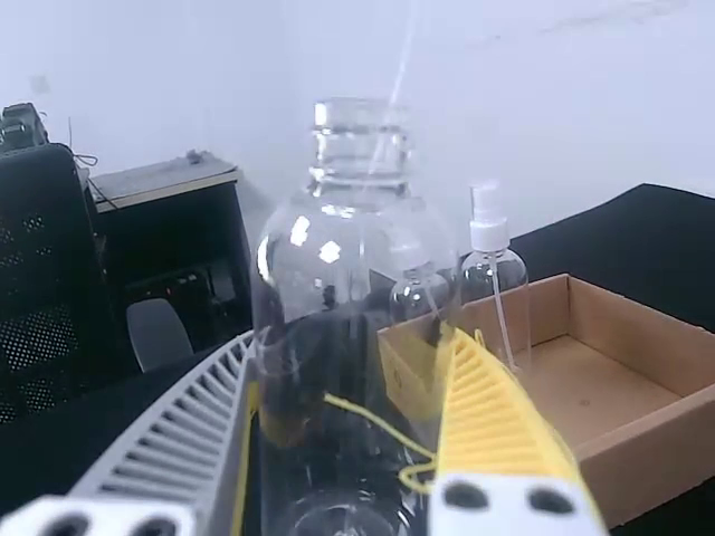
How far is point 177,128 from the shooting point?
5.489 feet

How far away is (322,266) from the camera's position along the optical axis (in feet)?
0.319

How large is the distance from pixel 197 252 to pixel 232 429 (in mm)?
1571

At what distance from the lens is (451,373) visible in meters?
0.107

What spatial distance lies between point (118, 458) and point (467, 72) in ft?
2.643

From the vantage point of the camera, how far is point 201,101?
1.651 meters

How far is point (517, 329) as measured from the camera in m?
0.343

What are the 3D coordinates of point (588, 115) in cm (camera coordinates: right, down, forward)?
(31.1, -18.7, 65.5)

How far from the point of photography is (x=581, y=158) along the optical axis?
2.243 ft

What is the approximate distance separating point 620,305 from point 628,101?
36.1cm

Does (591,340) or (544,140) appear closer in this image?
(591,340)

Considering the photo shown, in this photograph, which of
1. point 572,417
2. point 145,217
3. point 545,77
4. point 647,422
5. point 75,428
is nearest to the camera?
point 647,422

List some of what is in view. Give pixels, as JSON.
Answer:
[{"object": "clear bottle", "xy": [336, 280]}]

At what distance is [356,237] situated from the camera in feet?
0.320

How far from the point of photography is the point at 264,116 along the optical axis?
167.0 cm

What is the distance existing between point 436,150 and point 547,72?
0.843ft

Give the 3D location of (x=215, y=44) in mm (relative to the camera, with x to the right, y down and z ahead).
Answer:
(-411, -681, 1600)

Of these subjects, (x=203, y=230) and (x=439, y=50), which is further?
(x=203, y=230)
